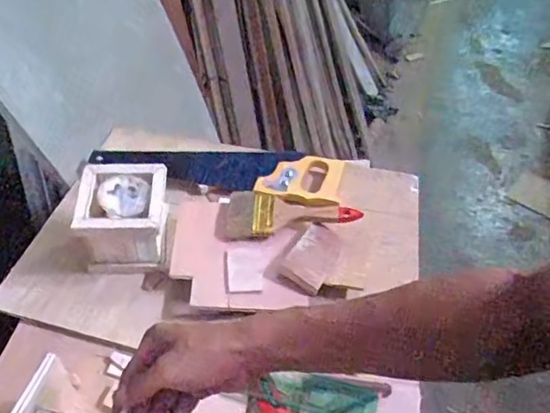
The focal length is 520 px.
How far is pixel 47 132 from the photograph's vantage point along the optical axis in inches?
31.83

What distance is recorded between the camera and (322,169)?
2.917ft

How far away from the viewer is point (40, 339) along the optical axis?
0.68 m

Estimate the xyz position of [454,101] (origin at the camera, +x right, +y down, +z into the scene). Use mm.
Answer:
(857, -501, 2511)

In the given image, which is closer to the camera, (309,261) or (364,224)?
(309,261)

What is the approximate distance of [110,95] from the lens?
1.26 metres

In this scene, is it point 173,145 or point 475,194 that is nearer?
point 173,145

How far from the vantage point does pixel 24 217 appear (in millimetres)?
938

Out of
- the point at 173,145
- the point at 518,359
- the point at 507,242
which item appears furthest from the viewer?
the point at 507,242

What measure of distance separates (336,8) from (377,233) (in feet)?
5.61

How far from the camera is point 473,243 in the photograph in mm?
1888

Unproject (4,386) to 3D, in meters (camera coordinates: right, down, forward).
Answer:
(-0.328, 0.218, 0.637)

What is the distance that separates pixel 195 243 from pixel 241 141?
97.3cm

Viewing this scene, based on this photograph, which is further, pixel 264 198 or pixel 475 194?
pixel 475 194

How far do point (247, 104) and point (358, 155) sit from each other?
544 mm

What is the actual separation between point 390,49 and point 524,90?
0.70m

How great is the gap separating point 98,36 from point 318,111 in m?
0.78

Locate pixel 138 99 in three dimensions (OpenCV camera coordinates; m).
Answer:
(-0.334, -0.262, 1.285)

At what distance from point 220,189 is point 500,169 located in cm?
172.9

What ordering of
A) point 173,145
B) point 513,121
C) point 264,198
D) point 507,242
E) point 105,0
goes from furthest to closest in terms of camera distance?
point 513,121, point 507,242, point 105,0, point 173,145, point 264,198

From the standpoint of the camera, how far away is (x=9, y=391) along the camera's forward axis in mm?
631

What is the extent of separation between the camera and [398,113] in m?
2.40

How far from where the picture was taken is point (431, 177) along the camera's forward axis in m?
2.11
